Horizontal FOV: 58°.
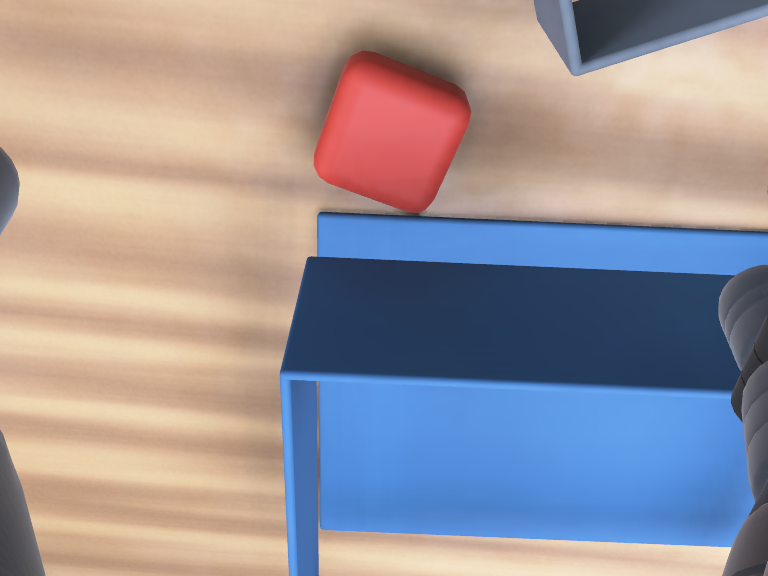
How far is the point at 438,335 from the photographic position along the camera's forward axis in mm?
200

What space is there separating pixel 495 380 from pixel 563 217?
0.353ft

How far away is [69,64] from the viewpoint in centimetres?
24.2

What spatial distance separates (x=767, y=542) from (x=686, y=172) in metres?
0.193

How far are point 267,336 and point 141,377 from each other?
0.063 metres

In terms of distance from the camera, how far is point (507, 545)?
36.7cm

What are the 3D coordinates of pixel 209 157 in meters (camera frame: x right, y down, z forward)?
(-0.065, -0.049, 0.259)

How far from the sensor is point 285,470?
7.91 inches

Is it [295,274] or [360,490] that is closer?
[295,274]

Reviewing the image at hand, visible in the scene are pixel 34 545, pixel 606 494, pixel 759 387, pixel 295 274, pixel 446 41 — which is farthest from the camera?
pixel 606 494

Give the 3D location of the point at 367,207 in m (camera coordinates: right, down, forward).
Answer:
(-0.006, -0.031, 0.268)

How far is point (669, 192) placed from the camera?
263 mm

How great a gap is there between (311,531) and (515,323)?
0.414 feet

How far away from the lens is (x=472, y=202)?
0.873 feet

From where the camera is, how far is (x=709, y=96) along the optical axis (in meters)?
0.244

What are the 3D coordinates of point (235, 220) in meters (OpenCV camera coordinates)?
(-0.058, -0.026, 0.272)

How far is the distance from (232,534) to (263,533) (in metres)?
0.017

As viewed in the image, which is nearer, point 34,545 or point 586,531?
point 34,545

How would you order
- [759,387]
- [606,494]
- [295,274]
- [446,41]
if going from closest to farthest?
[759,387] < [446,41] < [295,274] < [606,494]

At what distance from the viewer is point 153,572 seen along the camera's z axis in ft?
1.261

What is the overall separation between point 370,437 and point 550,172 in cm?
14.7

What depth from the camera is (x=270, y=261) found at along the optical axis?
11.07 inches

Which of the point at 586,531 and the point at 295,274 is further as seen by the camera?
the point at 586,531
